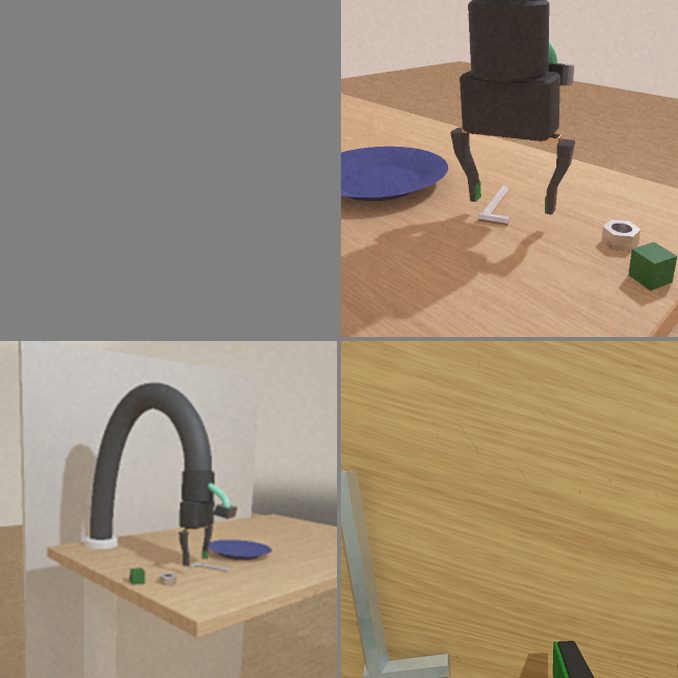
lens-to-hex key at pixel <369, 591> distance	13 cm
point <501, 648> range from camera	15 cm
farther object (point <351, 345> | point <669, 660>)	Point <669, 660>
